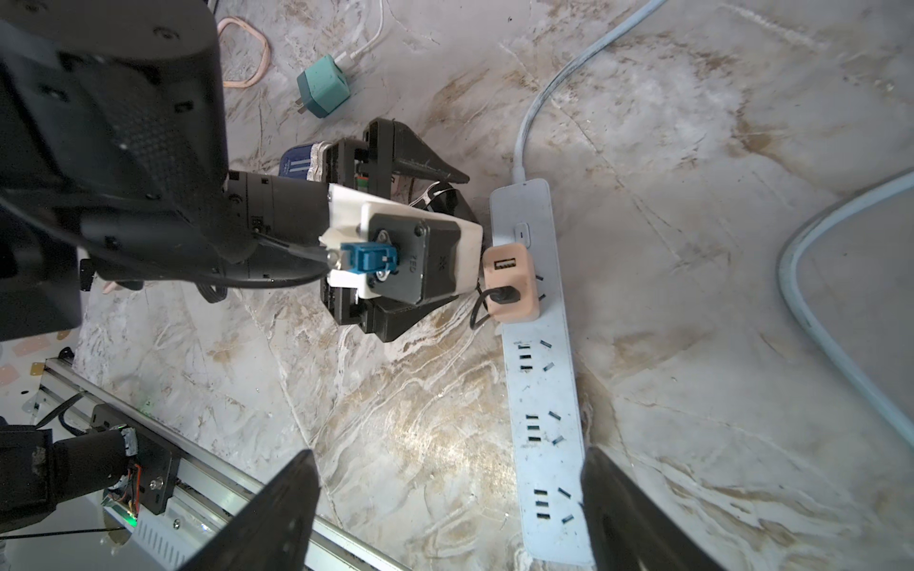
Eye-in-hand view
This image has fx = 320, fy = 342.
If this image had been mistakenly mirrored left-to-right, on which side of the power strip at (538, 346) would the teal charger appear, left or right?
right
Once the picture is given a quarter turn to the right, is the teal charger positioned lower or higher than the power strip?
higher
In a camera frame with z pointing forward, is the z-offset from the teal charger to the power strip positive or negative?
negative
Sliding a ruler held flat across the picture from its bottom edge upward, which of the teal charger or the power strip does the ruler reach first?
the power strip
